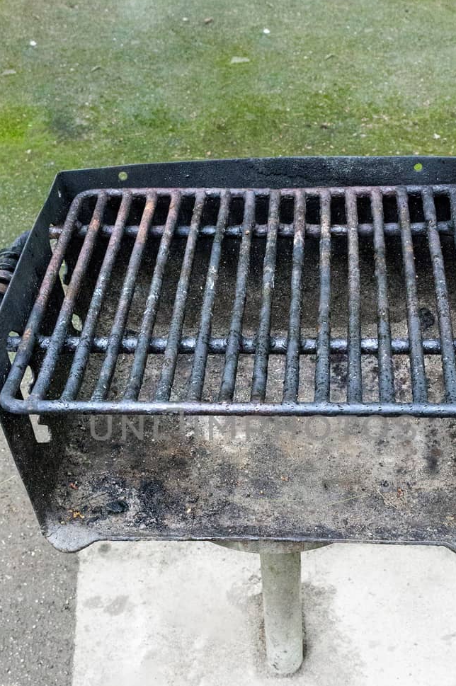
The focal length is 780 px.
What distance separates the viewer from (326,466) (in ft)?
6.75

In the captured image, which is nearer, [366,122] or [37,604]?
[37,604]

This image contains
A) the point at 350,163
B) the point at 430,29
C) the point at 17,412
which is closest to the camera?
the point at 17,412

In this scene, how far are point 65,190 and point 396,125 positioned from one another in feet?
12.5

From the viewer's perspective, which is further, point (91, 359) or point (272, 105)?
point (272, 105)

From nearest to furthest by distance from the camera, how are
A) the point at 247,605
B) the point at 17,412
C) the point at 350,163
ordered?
the point at 17,412 → the point at 350,163 → the point at 247,605

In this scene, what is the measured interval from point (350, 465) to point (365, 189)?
2.66ft

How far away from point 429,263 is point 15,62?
535 cm

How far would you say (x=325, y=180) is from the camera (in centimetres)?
244

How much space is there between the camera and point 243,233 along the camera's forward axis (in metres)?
2.20

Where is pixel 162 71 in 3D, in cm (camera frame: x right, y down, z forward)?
(-52, -218, 656)

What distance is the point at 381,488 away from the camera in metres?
1.97

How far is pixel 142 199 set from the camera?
2405 millimetres

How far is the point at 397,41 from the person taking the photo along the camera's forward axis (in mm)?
6766

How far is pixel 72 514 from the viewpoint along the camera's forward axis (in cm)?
193

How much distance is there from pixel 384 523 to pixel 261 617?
123 cm

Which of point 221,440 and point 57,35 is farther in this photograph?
point 57,35

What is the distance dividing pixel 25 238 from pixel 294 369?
874 millimetres

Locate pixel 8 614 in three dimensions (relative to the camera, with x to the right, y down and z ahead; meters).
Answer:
(-0.87, 1.08, 3.02)

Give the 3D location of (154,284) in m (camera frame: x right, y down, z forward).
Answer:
(-0.19, -0.15, 2.08)

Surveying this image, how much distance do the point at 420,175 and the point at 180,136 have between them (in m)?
3.56

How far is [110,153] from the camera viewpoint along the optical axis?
552 centimetres

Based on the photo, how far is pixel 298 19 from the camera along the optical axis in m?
7.17
